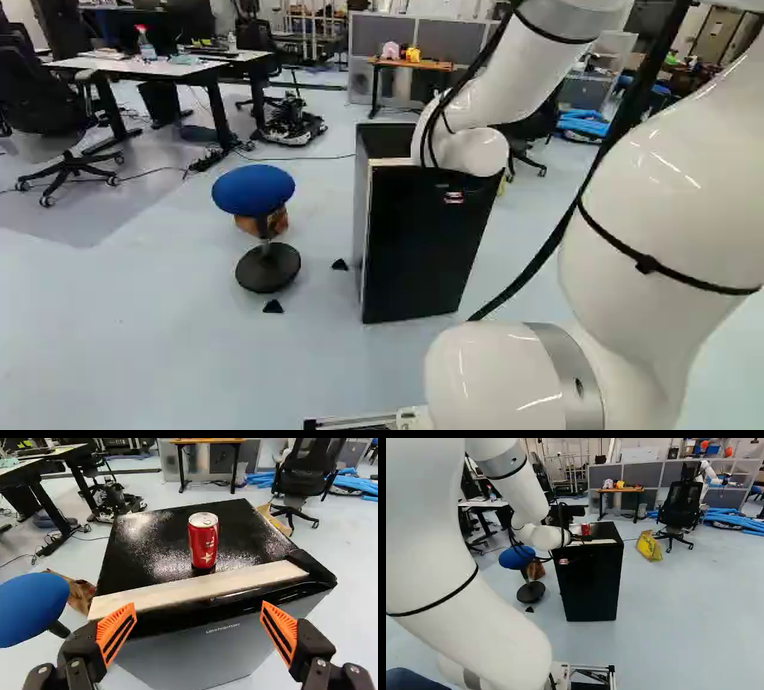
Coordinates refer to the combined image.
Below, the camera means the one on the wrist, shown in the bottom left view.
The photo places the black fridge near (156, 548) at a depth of 40.2 cm.
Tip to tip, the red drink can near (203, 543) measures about 11.6 cm.
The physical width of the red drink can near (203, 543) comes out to 5.5 cm.
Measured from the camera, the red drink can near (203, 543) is 30.0 cm away.
